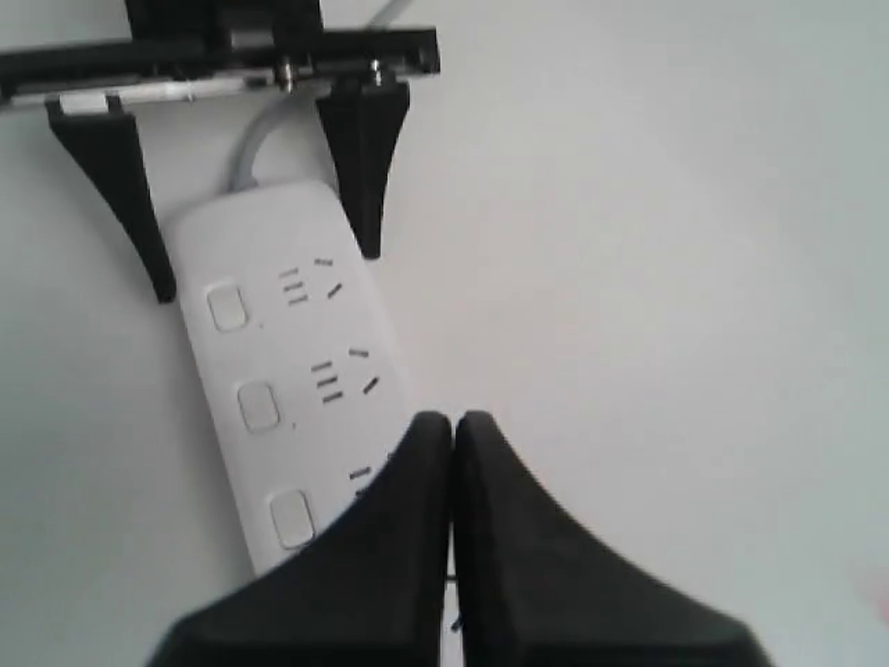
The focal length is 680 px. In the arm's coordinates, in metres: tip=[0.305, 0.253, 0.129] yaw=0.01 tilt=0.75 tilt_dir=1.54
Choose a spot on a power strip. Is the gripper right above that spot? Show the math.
Power strip: pixel (313, 403)
Spot straight below the gripper: (422, 544)
Error right in the picture ≈ -0.041 m
Error up in the picture ≈ 0.045 m
Picture right, in the arm's axes = (cos(yaw), sin(yaw)) = (cos(0.01), sin(0.01)) = (1.000, 0.010)
Picture up, in the arm's axes = (-sin(yaw), cos(yaw)) = (-0.010, 1.000)
Move = error right × picture right + error up × picture up = -0.041 × (1.000, 0.010) + 0.045 × (-0.010, 1.000) = (-0.041, 0.045) m
Goal = tip + move = (0.305, 0.253) + (-0.041, 0.045) = (0.264, 0.298) m
Distance to move = √((-0.041)² + 0.045²) = 0.061 m
Lined up (within 0.02 m)? 0.061 ≥ 0.02, so no
